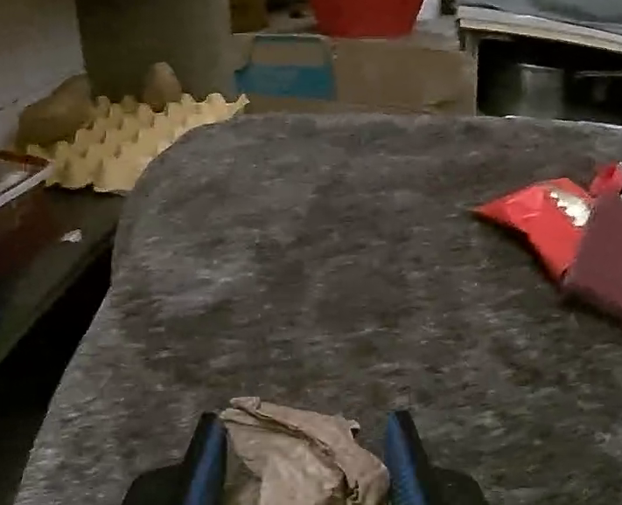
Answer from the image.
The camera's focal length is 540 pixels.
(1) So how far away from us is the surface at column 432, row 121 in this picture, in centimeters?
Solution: 44.0
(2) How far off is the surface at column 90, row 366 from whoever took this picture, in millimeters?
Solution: 222
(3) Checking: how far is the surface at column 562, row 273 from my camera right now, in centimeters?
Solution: 25.0
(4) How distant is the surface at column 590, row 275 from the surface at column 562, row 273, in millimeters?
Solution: 20
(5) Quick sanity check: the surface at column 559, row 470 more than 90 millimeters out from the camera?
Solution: yes
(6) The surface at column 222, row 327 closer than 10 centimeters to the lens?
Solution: no
